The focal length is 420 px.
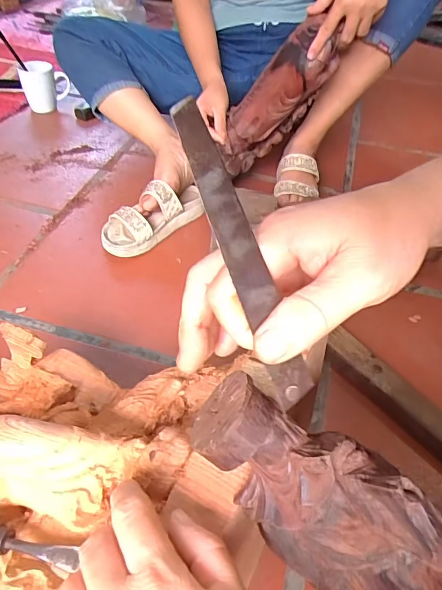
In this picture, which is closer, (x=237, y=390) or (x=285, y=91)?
(x=237, y=390)

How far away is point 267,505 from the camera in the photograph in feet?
0.731

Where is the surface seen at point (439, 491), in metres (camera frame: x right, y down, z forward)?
(0.246, 0.222, 0.475)

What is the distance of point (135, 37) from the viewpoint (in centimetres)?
84.2

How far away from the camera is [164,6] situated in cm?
180.9

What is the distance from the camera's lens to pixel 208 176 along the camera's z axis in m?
0.179

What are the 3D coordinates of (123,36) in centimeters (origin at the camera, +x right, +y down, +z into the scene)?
(-19.2, -51.0, 83.3)

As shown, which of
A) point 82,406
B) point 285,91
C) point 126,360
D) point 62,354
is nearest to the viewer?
point 82,406

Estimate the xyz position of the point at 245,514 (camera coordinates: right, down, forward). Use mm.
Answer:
(13, 121, 233)

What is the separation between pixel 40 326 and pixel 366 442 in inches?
18.47

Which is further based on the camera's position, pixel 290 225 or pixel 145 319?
pixel 145 319

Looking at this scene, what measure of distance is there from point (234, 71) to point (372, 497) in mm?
894

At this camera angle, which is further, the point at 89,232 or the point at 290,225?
the point at 89,232

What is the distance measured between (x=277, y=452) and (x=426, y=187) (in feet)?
0.500

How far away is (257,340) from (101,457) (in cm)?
17.2

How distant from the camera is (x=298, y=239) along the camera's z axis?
0.625 ft

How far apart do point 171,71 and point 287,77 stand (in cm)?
31.8

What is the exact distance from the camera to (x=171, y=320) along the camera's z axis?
23.78 inches

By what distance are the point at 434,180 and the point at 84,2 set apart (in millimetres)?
1507

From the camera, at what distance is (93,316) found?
2.036ft

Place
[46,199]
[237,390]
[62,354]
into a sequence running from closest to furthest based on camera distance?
[237,390], [62,354], [46,199]

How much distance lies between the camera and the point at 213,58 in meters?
0.811

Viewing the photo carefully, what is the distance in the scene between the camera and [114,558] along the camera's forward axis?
195 millimetres
